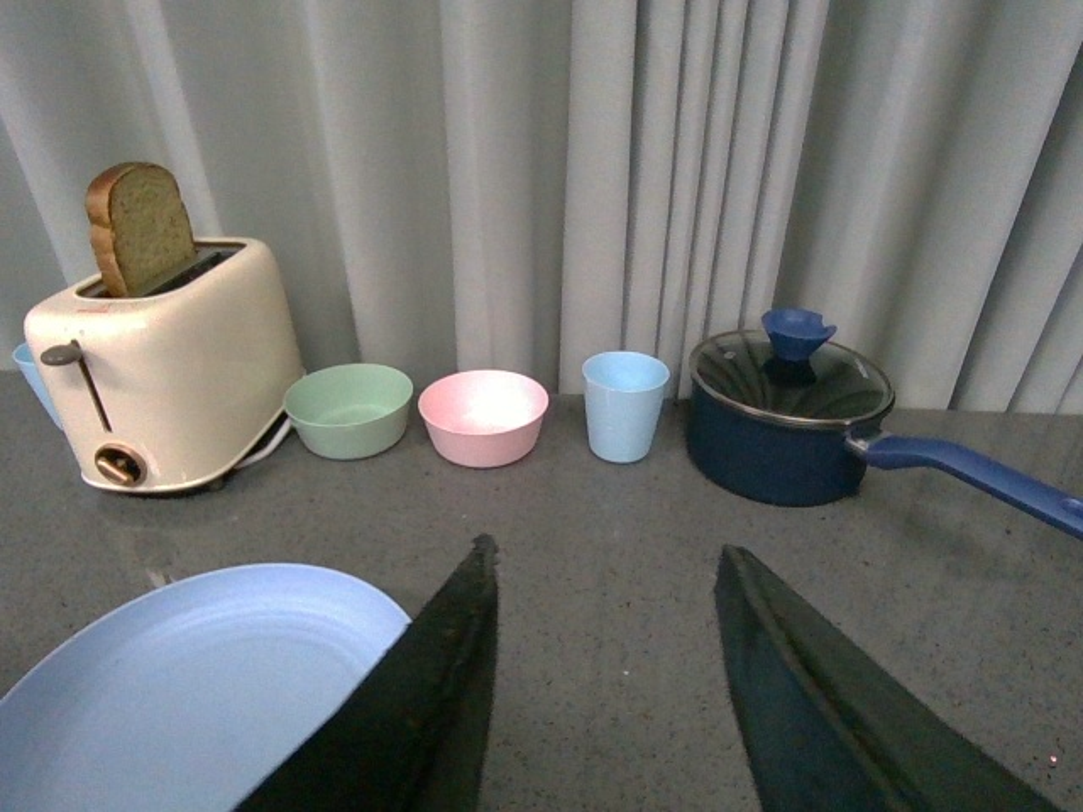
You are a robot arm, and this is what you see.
Query: If every pixel's y were replaced by height minus y, which side would the light blue plate seen at x=195, y=685 land on, left or right?
Result: left
Query: If the toaster were nudged away from the picture's centre line, which way would it travel, left or right?
Result: left
Query: If an object sitting exactly at the photo's centre swapped places with the toaster, which way would the toaster move, left or right?
Result: right
